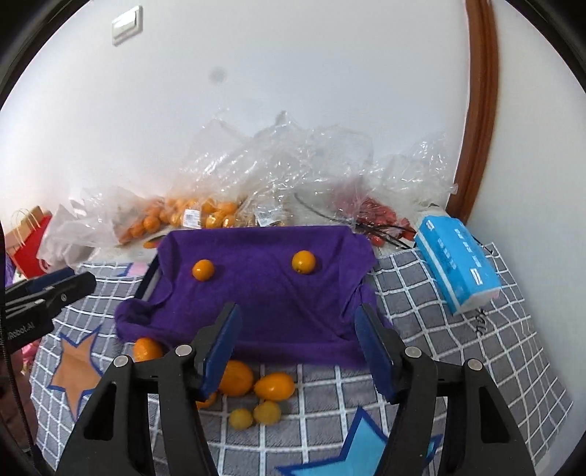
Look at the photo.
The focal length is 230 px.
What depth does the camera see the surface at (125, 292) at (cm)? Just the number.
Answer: 31.0
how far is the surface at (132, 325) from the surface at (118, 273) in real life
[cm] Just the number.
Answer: 18.4
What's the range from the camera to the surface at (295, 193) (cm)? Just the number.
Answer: 35.7
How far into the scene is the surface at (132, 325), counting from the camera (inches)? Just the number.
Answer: 9.0
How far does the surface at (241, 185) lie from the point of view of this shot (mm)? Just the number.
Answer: 413
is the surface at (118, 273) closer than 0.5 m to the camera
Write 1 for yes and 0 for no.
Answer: 1
